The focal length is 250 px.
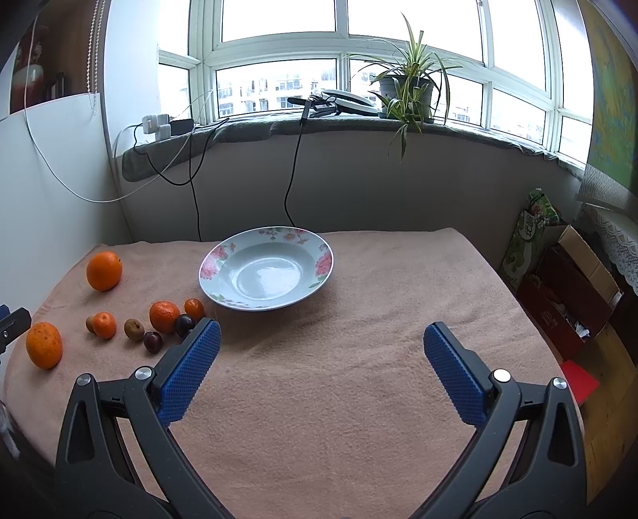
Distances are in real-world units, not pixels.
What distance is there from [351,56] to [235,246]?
1.12 m

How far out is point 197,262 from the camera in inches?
14.26

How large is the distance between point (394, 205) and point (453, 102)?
3.599 ft

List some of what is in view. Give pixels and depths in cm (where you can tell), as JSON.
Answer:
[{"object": "potted plant", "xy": [406, 90], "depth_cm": 34.3}, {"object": "big orange", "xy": [104, 270]}, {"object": "windowsill", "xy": [278, 127], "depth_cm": 44.8}, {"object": "floral plate", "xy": [325, 255], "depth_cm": 32.1}]

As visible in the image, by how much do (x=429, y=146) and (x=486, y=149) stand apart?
17.4 cm

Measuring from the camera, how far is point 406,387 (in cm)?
18.7

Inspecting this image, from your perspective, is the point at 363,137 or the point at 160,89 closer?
the point at 363,137

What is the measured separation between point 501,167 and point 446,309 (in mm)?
504

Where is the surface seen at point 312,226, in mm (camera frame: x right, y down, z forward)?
(-18, -59, 565)

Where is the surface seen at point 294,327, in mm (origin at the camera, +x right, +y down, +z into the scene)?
(-29, 81, 257)

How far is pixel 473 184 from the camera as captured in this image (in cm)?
52.8

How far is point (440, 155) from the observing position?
19.29 inches

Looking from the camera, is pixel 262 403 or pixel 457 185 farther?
pixel 457 185

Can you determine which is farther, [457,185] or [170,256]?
[457,185]

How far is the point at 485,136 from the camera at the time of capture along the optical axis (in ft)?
1.51

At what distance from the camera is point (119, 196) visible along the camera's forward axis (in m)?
0.50

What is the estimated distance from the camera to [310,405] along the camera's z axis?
0.18m

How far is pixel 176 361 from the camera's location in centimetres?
7.1
